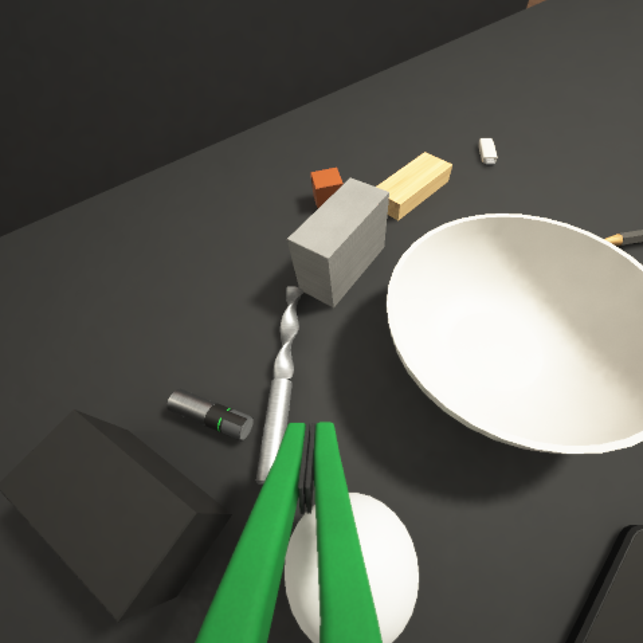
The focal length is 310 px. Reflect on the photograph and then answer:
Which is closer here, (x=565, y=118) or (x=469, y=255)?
(x=469, y=255)

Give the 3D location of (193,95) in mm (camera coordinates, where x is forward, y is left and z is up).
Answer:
(465, 173, 307)

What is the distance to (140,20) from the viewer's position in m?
0.391

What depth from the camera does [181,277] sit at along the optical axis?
0.259m

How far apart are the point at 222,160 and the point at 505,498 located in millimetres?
379

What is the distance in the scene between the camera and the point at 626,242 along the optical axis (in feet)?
0.737

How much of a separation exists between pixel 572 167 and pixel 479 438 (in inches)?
10.92

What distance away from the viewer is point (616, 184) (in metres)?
0.269

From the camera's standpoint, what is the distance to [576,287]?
0.188m

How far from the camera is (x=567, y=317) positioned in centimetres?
19.0

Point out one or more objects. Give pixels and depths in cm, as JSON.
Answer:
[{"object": "block", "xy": [340, 240], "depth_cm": 19.3}, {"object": "battery", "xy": [210, 414], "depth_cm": 17.8}, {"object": "bowl", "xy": [540, 334], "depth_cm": 19.3}, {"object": "cube", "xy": [325, 184], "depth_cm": 26.8}, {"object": "ball", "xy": [381, 564], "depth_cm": 10.2}]

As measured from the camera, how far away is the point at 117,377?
8.43 inches

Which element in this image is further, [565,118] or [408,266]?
[565,118]

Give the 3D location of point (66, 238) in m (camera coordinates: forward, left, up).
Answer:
(0.300, 0.228, 0.072)

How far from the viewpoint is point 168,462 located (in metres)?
0.179

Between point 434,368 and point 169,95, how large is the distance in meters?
0.498

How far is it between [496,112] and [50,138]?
0.519m
